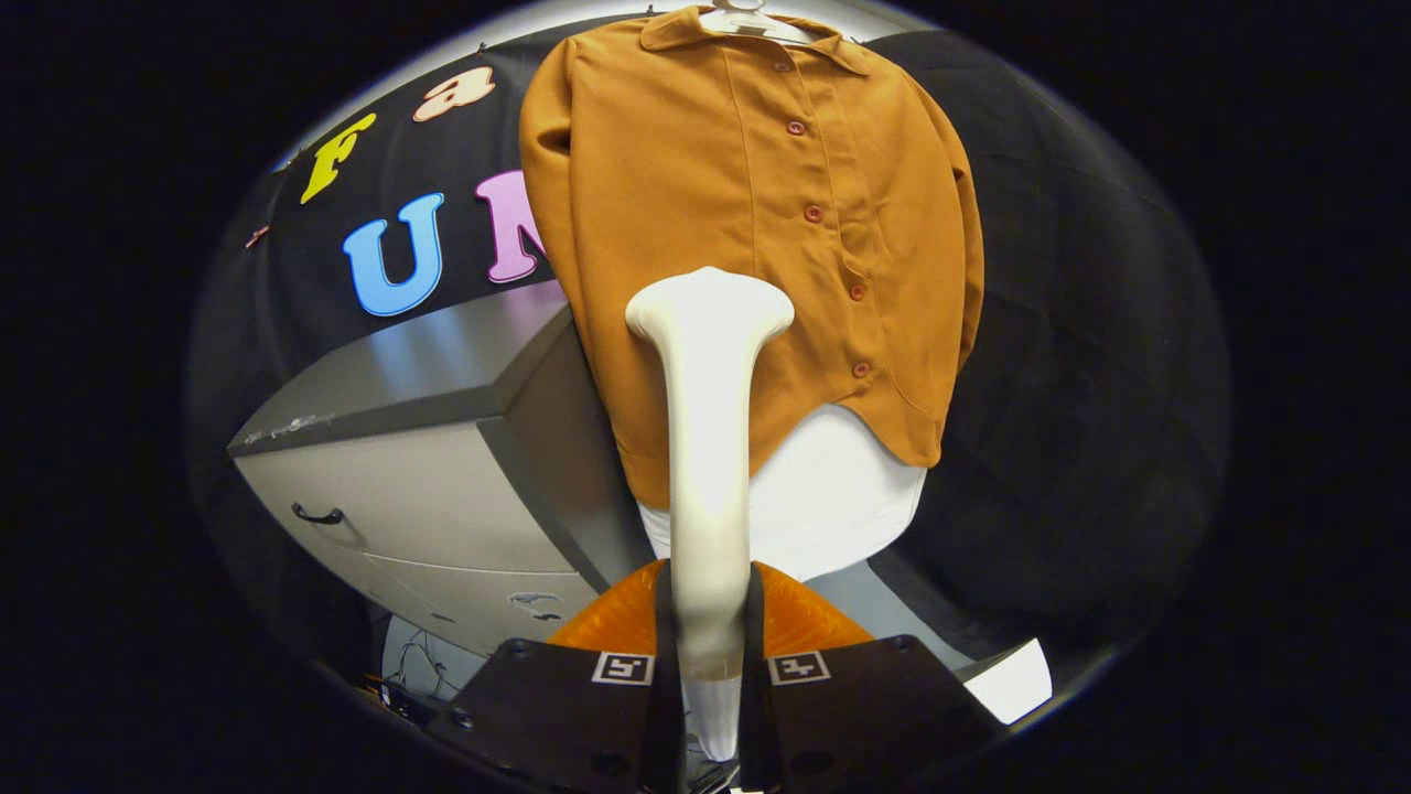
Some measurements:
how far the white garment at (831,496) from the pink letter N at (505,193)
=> About 35.3 inches, straight-line.
